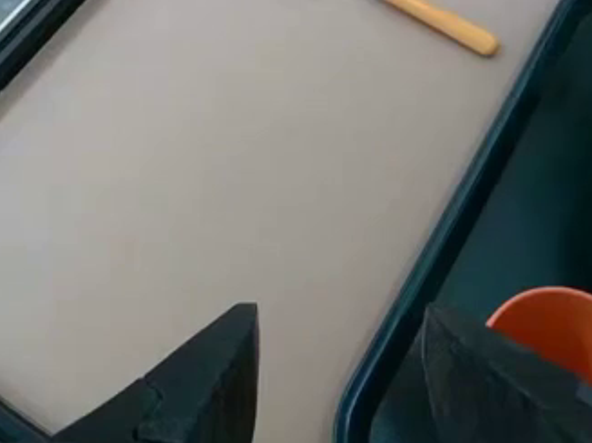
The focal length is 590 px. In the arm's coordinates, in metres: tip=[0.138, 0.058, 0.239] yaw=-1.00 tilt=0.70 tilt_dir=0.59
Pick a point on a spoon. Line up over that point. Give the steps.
Spoon: at (437, 18)
Spot straight below the gripper: (313, 406)
Gap right in the image ~ 0.095 m
Gap up in the image ~ 0.272 m
Image right, in the arm's axes = (cos(yaw), sin(yaw)) = (cos(-1.00), sin(-1.00)) = (0.540, -0.841)
Image up, in the arm's axes = (-sin(yaw), cos(yaw)) = (0.841, 0.540)
Move = gap right * image right + gap up * image up = 0.095 * (0.540, -0.841) + 0.272 * (0.841, 0.540) = (0.280, 0.067) m
Goal = tip + move = (0.138, 0.058) + (0.280, 0.067) = (0.418, 0.125) m
Length of the move = sqrt(0.280**2 + 0.067**2) = 0.288 m
Lined up to begin with (within 0.02 m)? 0.288 >= 0.02, so no
